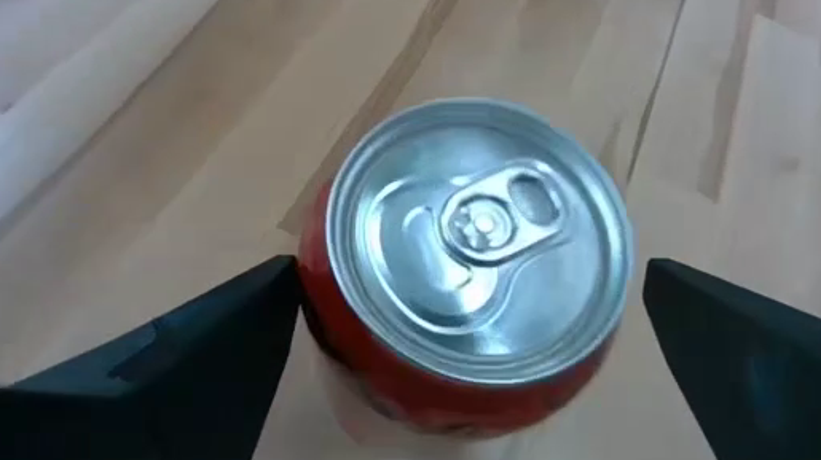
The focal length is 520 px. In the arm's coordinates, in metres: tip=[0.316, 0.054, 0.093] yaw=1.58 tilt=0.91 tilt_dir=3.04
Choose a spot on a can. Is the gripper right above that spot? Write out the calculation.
Can: pixel (463, 257)
Going straight down, the gripper lands at: (474, 279)
Offset right in the image ≈ -0.006 m
Offset up in the image ≈ -0.001 m
Image right, in the arm's axes = (cos(yaw), sin(yaw)) = (cos(1.58), sin(1.58)) = (-0.009, 1.000)
Image up, in the arm's axes = (-sin(yaw), cos(yaw)) = (-1.000, -0.009)
Move = offset right * image right + offset up * image up = -0.006 * (-0.009, 1.000) + (-0.001) * (-1.000, -0.009) = (0.001, -0.006) m
New position = tip + move = (0.316, 0.054) + (0.001, -0.006) = (0.317, 0.048) m
Distance to move = sqrt(0.001^2 + (-0.006)^2) = 0.006 m
Lined up (within 0.02 m)? 0.006 < 0.02, so yes
